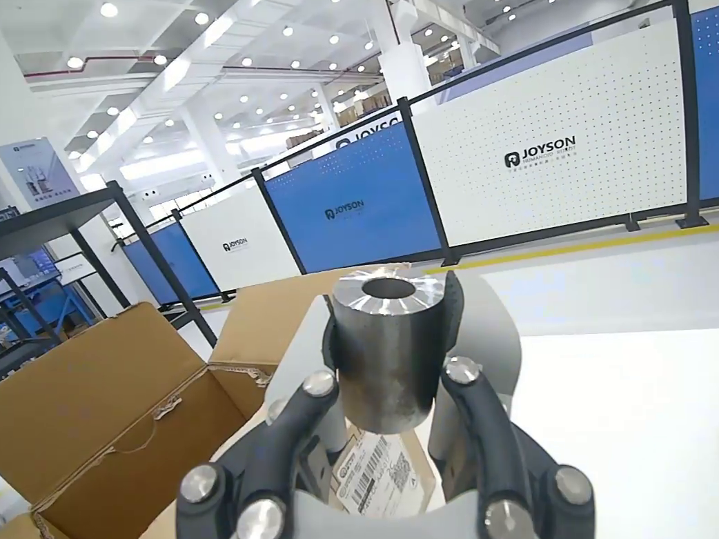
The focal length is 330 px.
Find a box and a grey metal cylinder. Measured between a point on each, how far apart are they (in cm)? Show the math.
Box: at (99, 446), depth ≈ 37.0 cm
Grey metal cylinder: at (390, 315), depth ≈ 9.3 cm
Difference in the image plane ≈ 39.3 cm
Depth difference = 37.0 - 9.3 = 27.7 cm
Straight-line distance = √(difference in the image plane² + depth difference²) = √(39.3² + 27.7²) = 48.1 cm
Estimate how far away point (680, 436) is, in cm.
29.9
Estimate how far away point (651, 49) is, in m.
1.580
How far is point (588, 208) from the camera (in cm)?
208.2
